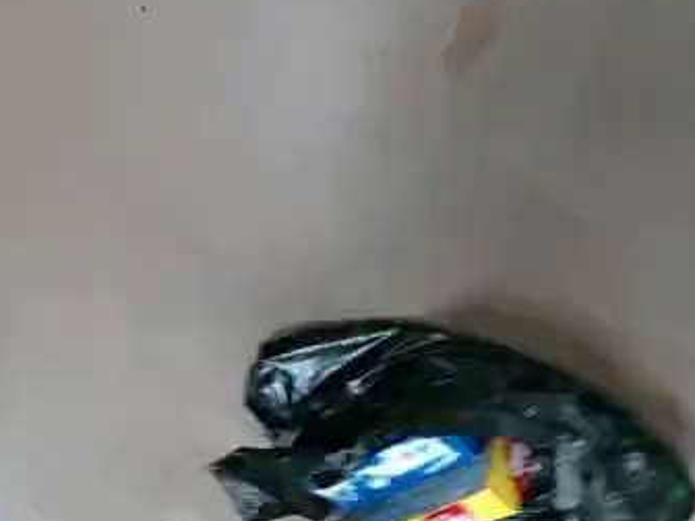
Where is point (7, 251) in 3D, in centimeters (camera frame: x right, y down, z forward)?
(-28.7, -0.7, 68.0)

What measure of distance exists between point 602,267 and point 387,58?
20.7 centimetres

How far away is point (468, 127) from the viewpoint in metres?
0.488

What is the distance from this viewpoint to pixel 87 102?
543mm

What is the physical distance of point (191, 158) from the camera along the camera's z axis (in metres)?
0.557

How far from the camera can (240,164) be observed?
21.73 inches

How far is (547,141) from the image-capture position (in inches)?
19.00

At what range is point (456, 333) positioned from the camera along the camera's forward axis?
24.47 inches

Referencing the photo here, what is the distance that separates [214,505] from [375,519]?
0.959 feet

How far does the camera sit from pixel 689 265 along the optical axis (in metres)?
0.524

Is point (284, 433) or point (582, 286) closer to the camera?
point (582, 286)

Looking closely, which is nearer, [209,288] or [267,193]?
[267,193]

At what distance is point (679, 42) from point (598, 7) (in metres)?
0.047

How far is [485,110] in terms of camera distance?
47.8 centimetres

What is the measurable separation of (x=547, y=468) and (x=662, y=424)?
0.386ft

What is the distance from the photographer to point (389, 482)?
2.274 feet

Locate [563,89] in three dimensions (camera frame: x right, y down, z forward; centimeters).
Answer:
(12.2, -9.6, 45.6)

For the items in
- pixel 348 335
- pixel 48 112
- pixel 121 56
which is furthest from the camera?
pixel 348 335

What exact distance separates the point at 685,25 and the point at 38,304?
572 mm

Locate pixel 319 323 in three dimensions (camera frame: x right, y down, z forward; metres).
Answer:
(-0.023, 0.052, 0.652)

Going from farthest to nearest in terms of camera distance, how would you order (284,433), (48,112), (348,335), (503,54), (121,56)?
(284,433), (348,335), (48,112), (121,56), (503,54)

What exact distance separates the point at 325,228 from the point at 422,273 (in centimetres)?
7.8
